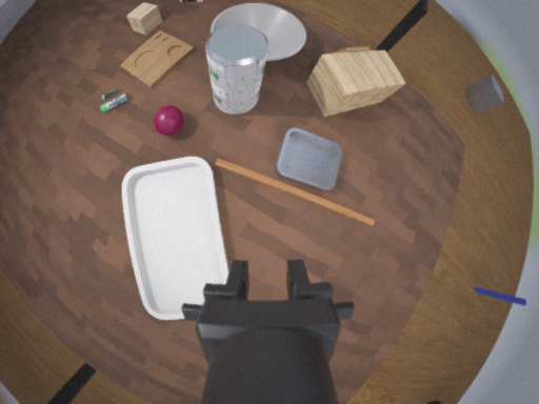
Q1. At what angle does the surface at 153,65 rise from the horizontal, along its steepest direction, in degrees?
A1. 6

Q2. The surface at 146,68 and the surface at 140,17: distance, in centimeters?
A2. 12

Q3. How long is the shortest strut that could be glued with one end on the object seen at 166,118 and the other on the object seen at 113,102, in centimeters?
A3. 8

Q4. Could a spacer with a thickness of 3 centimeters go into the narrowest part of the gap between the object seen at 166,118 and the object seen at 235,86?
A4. yes

